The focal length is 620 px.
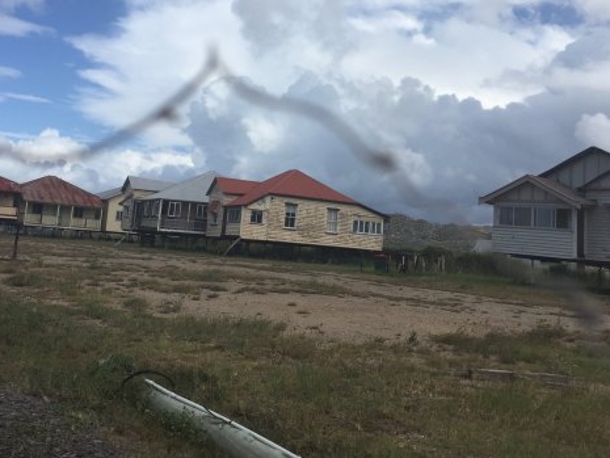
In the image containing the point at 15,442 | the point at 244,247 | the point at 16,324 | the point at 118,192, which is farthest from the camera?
the point at 118,192

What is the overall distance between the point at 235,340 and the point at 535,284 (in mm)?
6605

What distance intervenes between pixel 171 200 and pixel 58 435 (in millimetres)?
48760

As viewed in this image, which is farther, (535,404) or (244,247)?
(244,247)

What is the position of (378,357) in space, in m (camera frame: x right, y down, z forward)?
(1.06, 1.86, 9.01)

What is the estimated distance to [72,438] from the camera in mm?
4967

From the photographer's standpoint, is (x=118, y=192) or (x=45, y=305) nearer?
(x=45, y=305)

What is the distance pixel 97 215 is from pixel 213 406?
2555 inches

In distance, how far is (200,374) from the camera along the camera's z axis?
703 cm

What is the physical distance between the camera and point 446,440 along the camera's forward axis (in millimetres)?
5241

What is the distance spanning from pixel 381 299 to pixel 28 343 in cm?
1215

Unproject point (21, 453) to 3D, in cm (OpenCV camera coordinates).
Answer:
(-207, 164, 457)

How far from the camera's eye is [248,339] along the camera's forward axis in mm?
9757

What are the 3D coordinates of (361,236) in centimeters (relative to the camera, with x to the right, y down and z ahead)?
(429, 60, 4738)

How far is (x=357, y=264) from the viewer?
4685 centimetres

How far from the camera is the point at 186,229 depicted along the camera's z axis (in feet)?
173

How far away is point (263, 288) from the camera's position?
790 inches

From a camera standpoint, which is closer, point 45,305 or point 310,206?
point 45,305

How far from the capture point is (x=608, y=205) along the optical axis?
29.4 meters

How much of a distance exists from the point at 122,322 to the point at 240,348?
2.88m

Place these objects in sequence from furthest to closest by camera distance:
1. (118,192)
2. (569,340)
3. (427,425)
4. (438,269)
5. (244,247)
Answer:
(118,192) → (244,247) → (438,269) → (569,340) → (427,425)

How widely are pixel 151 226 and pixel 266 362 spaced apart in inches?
1866

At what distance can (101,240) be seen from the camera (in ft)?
211
